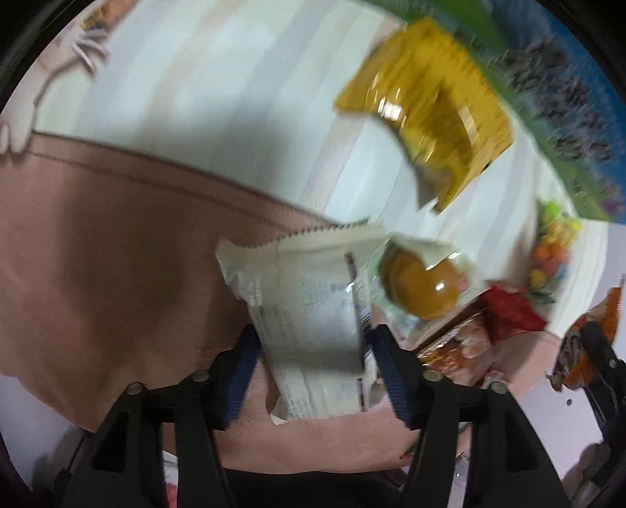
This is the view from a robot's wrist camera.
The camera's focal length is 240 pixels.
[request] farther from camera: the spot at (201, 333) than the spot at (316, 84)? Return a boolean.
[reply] true
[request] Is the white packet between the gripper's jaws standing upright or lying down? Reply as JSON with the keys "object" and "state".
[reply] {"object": "white packet", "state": "lying down"}
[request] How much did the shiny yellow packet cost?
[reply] The photo can't show what the yellow packet cost.
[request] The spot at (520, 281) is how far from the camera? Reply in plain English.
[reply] The camera is 13.8 cm from the spot at (520, 281).
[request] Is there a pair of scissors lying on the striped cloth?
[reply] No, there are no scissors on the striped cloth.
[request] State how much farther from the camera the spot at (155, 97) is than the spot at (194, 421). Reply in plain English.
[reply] 2.2 cm behind.
